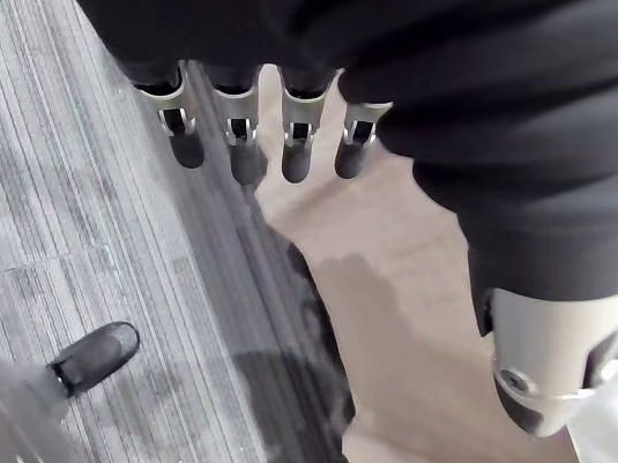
Between pixel <295, 91> and pixel <251, 51>, what's closest to the camera? Reply in plain English.
Pixel <251, 51>, by the look of it.
distance camera pixel <194, 298>
Reply in plain English.
0.679 m.
How far are pixel <194, 298> and pixel <295, 91> from each other? Reply in plain English.
Somewhere around 0.612 m.
How far does pixel <64, 142> lie from the point of view of this shot? Reply in plain English.
The depth is 0.656 m.
